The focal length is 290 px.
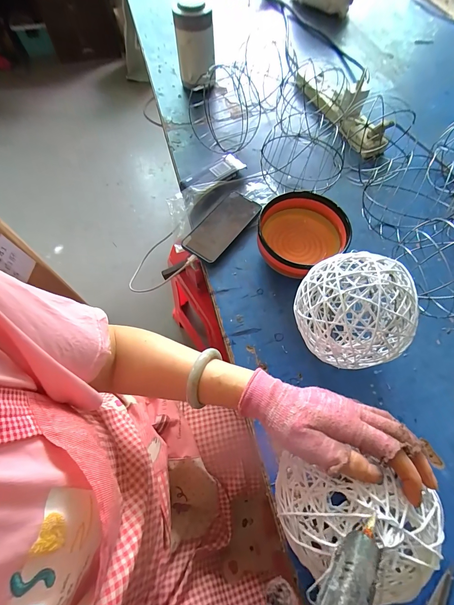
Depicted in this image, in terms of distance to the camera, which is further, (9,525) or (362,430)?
(362,430)

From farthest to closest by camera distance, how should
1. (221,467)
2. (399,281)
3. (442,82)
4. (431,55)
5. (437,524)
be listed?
(431,55) > (442,82) > (221,467) > (399,281) > (437,524)

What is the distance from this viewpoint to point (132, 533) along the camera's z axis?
317mm

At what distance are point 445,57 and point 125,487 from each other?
5.030ft

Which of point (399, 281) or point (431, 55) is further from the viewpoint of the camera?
point (431, 55)

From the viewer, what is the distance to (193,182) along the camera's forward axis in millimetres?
585

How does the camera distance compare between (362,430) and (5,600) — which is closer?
(5,600)

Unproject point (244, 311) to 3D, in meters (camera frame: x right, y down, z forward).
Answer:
(0.030, 0.015, 0.487)

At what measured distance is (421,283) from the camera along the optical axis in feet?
1.71

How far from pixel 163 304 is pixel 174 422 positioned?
1.05m

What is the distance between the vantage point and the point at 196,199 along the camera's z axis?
57.9 cm

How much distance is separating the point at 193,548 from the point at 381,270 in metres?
0.52

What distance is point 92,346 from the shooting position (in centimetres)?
31.3

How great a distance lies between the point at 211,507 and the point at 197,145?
74.3 cm

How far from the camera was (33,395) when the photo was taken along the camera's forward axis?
0.784 feet

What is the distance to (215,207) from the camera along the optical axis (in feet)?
1.91

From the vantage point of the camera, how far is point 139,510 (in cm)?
34.2

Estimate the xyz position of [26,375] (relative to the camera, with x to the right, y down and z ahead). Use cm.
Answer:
(-16.0, 5.8, 23.5)

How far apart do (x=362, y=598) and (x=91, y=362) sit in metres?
0.29

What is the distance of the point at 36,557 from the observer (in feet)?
0.62

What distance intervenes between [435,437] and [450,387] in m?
0.09

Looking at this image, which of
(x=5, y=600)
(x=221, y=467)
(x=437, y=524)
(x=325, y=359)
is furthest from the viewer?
(x=221, y=467)

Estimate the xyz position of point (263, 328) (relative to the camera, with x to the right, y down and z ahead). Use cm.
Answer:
(6.0, 4.2, 47.3)
